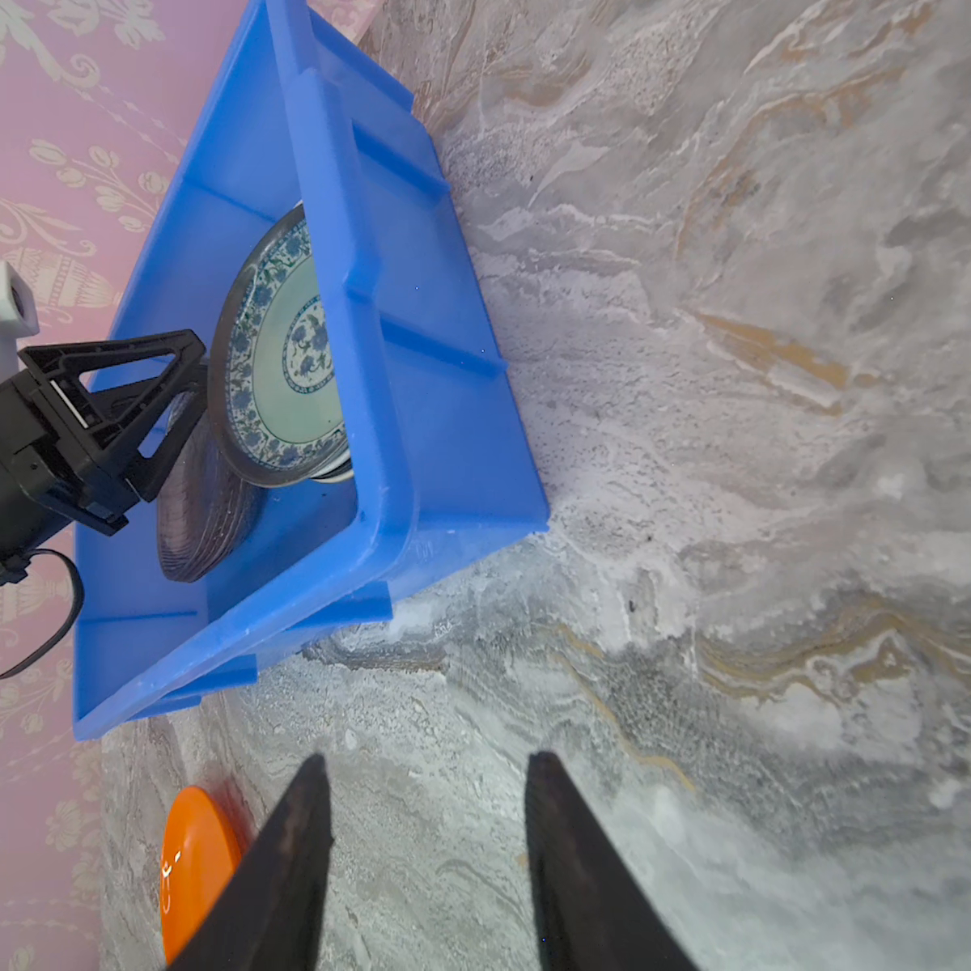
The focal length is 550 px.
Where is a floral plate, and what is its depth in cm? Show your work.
Pixel: (277, 419)
Edge pixels: (247, 258), (287, 484)
Size in the image = √((287 - 247)² + (484 - 258)²) = 230 px
Physical size ≈ 13.4 cm
Distance from the camera = focal length × physical size / size in the image = 550 × 13.4 / 230 = 32.0 cm
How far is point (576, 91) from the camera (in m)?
0.226
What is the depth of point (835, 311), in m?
0.154
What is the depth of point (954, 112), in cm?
13.9
